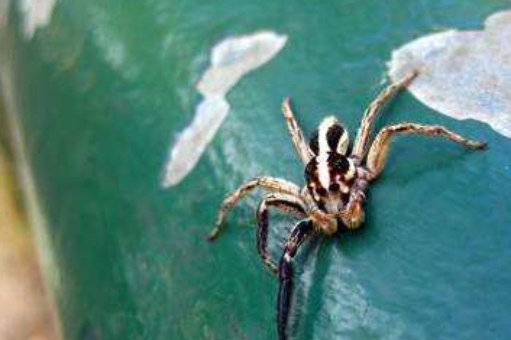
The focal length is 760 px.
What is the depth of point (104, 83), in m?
0.069
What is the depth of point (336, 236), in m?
0.053
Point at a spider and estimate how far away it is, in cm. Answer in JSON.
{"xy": [324, 188], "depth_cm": 5.3}
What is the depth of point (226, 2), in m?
0.066
